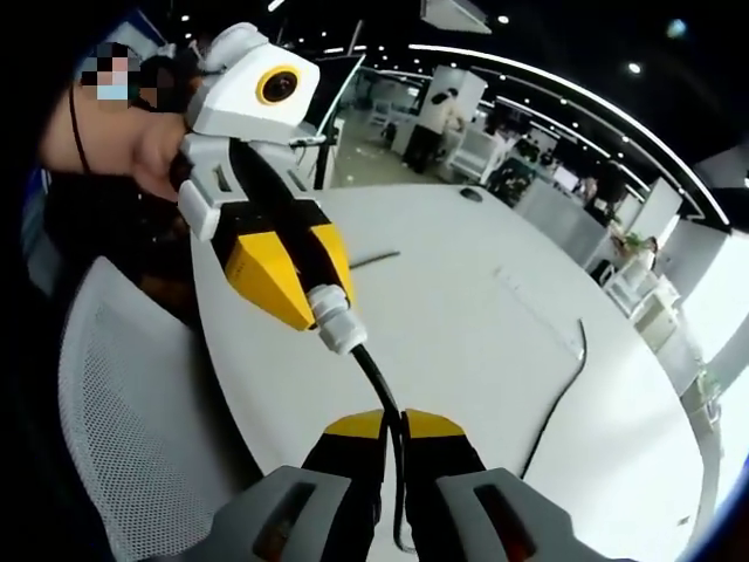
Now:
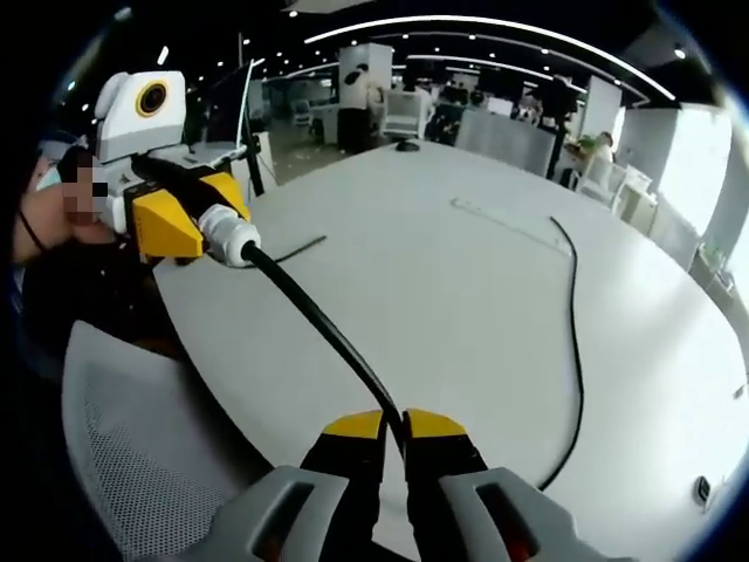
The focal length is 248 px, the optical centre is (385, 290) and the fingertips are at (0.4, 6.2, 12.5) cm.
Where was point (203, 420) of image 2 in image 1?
[199, 398]
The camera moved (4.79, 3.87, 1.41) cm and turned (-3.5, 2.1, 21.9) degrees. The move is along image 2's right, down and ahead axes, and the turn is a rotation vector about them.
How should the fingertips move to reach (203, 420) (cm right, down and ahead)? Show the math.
Same point in image 1: (199, 398)
Lens distortion: too large to triangulate
Estimated depth ≈ 20.3 cm
Right of the camera ≈ -21.5 cm
Down from the camera ≈ 15.4 cm
Offset = (right, down, depth) - fingertips = (-21.5, 15.4, 20.3) - (0.4, 6.2, 12.5) = (-21.9, 9.2, 7.8) cm
Would closing now pinch that exact spot? no
